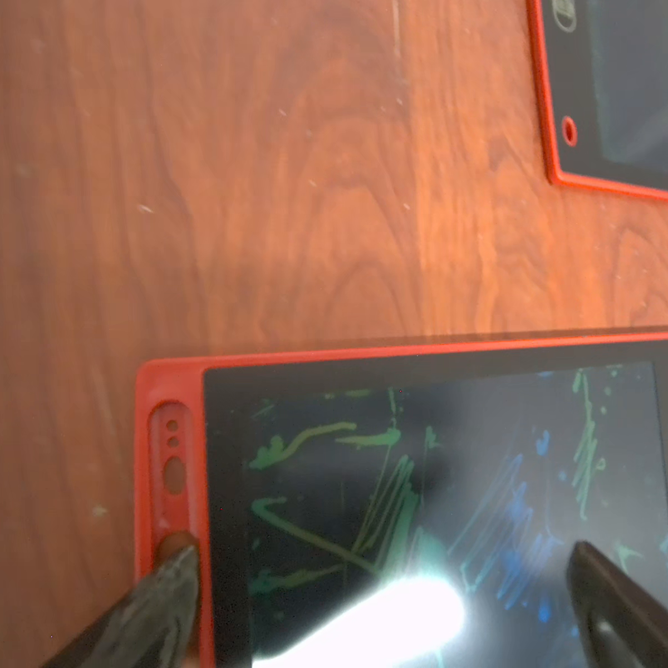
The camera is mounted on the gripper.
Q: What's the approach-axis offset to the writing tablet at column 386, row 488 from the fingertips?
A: 1.7cm
